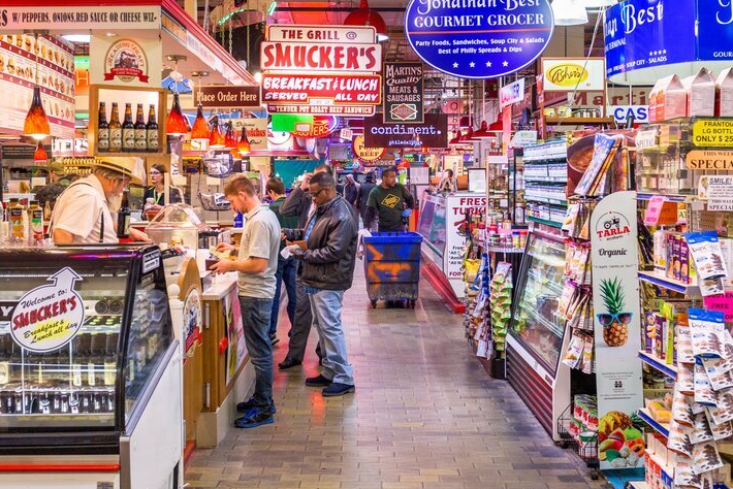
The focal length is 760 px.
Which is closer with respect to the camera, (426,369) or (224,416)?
(224,416)

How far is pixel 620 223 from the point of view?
5.31 meters

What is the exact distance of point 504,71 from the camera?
6033 mm

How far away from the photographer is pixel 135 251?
3.92 metres

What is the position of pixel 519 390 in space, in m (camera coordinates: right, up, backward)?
(1.34, -1.27, -6.83)

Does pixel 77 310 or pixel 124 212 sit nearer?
pixel 77 310

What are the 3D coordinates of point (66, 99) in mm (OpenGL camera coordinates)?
(-3973, 1921, -9826)

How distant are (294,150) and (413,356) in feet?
59.8

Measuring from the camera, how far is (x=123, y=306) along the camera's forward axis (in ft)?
12.3

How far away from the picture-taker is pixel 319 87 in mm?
10178

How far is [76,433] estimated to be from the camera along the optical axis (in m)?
3.62

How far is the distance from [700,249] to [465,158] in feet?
58.9

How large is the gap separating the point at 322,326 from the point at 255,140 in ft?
31.7

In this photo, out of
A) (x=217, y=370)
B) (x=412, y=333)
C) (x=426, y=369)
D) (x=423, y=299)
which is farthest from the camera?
(x=423, y=299)

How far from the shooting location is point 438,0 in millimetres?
6096

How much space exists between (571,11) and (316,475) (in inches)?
231

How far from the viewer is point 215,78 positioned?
9.75 meters

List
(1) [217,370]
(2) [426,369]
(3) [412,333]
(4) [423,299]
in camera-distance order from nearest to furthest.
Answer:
(1) [217,370] → (2) [426,369] → (3) [412,333] → (4) [423,299]

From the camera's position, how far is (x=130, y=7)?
5.07 m

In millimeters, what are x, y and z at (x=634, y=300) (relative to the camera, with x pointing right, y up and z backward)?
(1849, -379, -5360)

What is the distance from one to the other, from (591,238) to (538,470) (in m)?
1.61

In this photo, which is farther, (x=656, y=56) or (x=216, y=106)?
(x=216, y=106)

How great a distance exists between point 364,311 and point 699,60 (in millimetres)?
6524
